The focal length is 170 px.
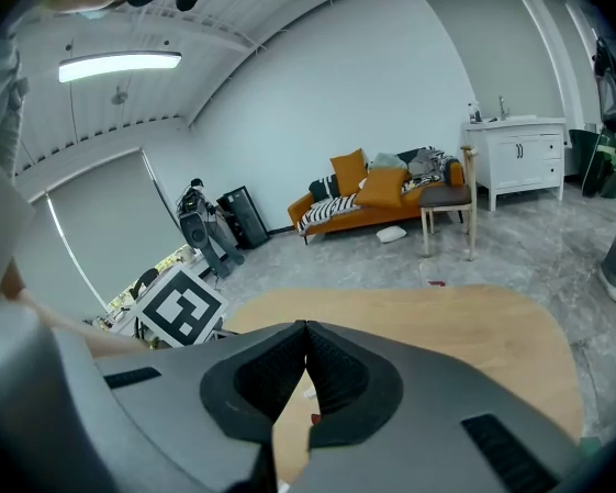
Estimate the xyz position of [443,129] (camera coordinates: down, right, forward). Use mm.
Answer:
(-1210, 1410, 1199)

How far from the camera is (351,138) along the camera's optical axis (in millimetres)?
1675

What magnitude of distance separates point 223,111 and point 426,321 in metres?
3.326

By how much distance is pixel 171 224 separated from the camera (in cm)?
236.4

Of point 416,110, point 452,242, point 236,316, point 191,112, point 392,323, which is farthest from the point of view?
point 191,112

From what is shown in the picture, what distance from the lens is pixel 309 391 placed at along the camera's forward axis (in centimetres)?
28.7

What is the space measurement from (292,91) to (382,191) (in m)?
1.701

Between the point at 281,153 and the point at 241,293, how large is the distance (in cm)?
190.2

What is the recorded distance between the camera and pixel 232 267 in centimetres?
249.8

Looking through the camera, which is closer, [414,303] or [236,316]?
[414,303]

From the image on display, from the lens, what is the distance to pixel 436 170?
1.195 m

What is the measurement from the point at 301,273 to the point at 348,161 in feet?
4.413

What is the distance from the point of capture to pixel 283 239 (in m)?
2.606

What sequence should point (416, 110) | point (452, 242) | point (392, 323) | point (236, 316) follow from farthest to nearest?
1. point (416, 110)
2. point (452, 242)
3. point (236, 316)
4. point (392, 323)

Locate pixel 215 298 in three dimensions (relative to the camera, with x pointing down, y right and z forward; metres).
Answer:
(0.048, -0.085, 0.139)

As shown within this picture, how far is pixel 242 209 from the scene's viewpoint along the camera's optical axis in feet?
8.570

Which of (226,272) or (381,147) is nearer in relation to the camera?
(381,147)

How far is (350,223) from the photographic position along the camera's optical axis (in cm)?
157.2

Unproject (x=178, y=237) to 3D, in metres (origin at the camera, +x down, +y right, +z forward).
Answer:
(-0.141, -2.275, 2.458)

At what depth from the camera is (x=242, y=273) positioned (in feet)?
6.999

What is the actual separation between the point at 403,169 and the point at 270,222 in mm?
2207

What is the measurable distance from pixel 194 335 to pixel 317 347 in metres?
0.103

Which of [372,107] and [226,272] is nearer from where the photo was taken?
[372,107]
